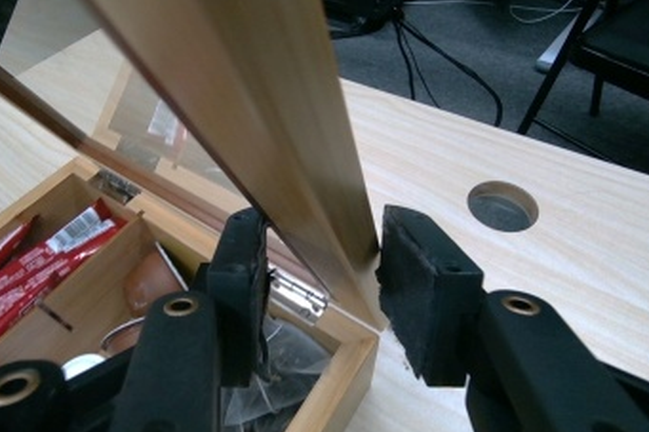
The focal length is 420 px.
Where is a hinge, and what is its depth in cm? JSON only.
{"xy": [294, 294], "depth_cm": 20.0}
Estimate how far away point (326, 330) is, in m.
0.186
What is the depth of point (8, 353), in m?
0.205
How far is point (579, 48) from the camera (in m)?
0.828
